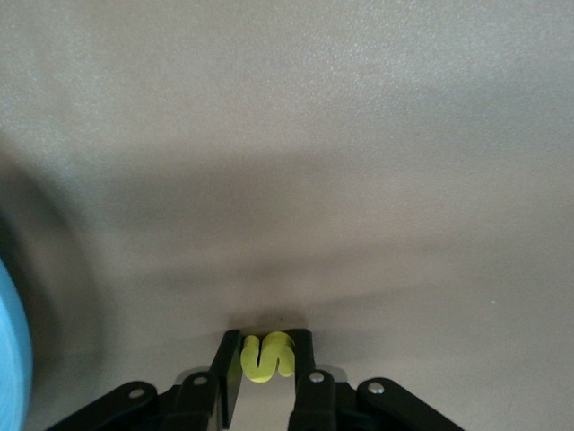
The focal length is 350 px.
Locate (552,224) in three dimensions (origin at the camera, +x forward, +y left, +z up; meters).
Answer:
(0.148, -0.113, -0.002)

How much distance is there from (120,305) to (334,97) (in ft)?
0.401

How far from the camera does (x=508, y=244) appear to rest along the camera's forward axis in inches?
5.87

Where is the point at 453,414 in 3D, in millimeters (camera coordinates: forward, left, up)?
(172, -82, -97)

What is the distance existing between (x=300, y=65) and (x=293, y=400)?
14.8 centimetres

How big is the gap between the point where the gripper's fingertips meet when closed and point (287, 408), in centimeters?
3.0

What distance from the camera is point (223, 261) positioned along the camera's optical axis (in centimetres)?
14.5

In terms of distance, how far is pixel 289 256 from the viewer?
0.478 ft

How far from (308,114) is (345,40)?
2.9 centimetres

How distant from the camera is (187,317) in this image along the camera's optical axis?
15.1 cm

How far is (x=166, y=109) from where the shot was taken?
128mm

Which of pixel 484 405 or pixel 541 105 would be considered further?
pixel 484 405

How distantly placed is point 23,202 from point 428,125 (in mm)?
160

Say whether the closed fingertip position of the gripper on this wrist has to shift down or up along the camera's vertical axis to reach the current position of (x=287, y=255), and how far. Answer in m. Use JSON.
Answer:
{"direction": "up", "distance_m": 0.047}

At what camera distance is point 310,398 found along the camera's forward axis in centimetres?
10.3

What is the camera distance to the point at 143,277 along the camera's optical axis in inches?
5.70

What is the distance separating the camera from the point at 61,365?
15.3 centimetres

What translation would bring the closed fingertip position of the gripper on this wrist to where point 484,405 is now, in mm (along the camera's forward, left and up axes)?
(7, -107, -30)

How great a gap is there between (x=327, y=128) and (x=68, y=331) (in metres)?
0.139

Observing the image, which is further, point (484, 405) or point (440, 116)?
point (484, 405)

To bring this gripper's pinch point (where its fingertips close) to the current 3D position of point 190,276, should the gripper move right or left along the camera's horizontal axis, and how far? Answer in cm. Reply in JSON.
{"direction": "left", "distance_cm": 3.1}

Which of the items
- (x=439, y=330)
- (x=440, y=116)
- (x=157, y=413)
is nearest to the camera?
(x=157, y=413)

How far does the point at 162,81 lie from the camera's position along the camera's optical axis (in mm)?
125

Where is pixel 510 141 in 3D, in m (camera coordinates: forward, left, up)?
(0.137, -0.088, 0.031)

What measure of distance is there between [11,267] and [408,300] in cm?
16.7

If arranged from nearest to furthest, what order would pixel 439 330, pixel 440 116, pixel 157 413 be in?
pixel 157 413 < pixel 440 116 < pixel 439 330

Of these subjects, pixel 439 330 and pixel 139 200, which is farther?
pixel 439 330
